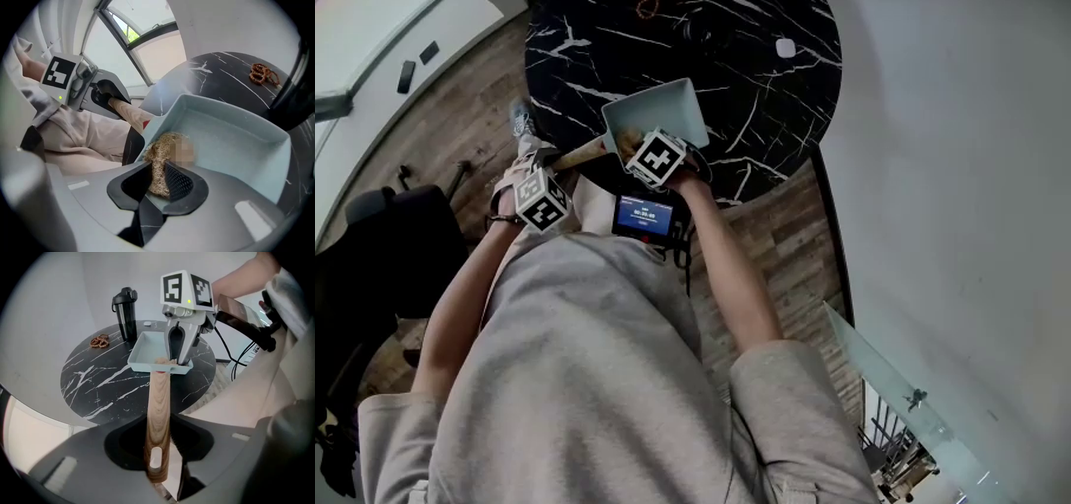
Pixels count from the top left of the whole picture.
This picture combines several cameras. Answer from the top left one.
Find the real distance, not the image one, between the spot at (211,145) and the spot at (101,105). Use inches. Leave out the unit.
8.7
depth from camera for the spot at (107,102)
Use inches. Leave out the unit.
7.0
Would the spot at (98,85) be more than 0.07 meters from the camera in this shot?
yes
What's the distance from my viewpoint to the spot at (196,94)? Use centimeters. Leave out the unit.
15.5
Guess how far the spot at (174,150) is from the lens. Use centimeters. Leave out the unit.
11.5
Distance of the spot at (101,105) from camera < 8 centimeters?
no
